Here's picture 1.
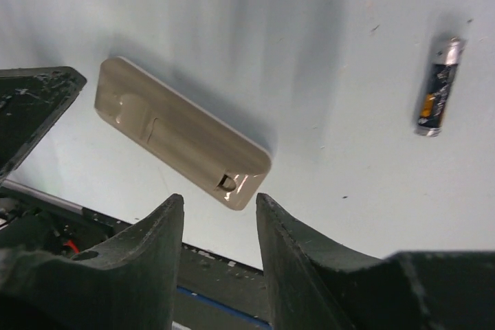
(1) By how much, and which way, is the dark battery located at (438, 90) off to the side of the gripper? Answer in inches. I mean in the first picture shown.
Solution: Right 3.9 inches
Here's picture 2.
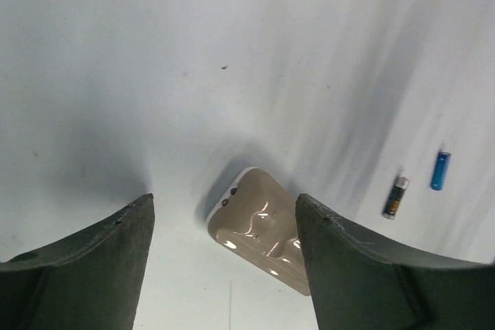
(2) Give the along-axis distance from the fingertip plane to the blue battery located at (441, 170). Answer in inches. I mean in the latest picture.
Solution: 4.7 inches
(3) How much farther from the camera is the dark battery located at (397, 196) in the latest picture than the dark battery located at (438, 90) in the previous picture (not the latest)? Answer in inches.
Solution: 6.0 inches
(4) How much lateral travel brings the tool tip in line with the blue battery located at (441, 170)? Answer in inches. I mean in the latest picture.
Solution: Right 9.2 inches
